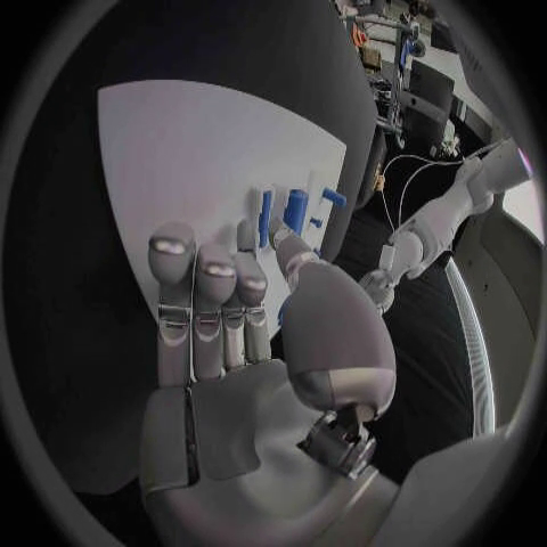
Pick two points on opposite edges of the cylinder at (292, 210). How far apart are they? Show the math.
True size ≈ 2.4 cm
Opposite edges: (285, 209), (306, 213)
Apparent size = √((306 − 285)² + (213 − 209)²) = 21 px
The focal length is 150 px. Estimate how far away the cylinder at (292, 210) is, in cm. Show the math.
Depth = focal length × true size ÷ apparent size = 150 × 2.4 ÷ 21 = 17.1 cm
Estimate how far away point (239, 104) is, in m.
0.088
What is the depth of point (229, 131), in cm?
9.4
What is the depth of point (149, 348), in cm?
11.5
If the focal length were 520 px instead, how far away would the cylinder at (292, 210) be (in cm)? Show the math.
Depth = focal length × true size ÷ apparent size = 520 × 2.4 ÷ 21 = 59.4 cm
